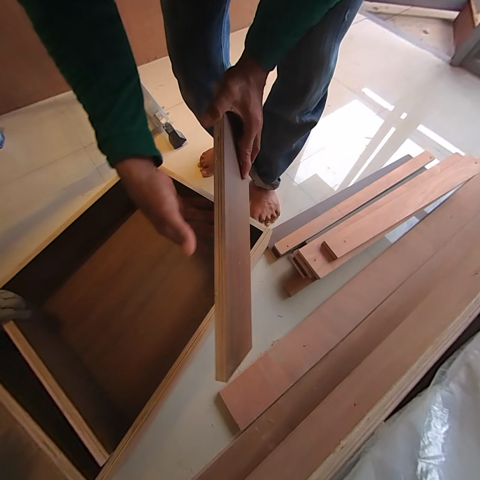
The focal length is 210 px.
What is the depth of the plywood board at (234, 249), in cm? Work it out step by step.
Edge pixels: (225, 114), (229, 378)
True span ≈ 46.9 cm
Apparent span = √((229 − 225)² + (378 − 114)²) = 264 px
Depth = focal length × true span / apparent span = 210 × 46.9 / 264 = 37.3 cm
